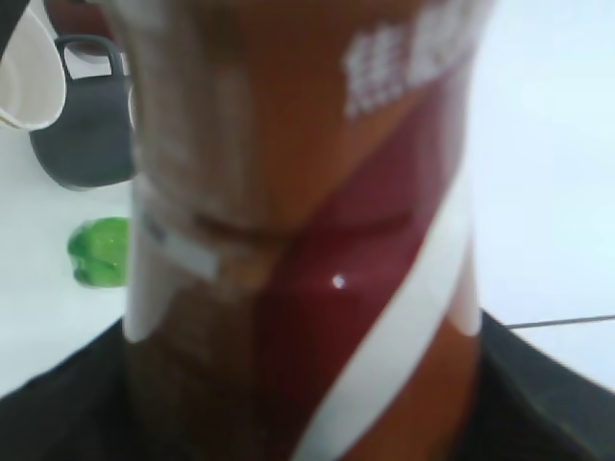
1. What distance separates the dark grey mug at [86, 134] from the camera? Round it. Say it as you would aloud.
Thirty-five centimetres.
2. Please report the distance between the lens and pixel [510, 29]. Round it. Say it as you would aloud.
Fifty centimetres.
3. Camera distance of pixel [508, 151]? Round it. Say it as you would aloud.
Fifty-two centimetres.
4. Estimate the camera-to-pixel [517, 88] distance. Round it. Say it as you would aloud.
Fifty-one centimetres.
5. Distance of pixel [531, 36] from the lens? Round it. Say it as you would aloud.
Fifty centimetres.
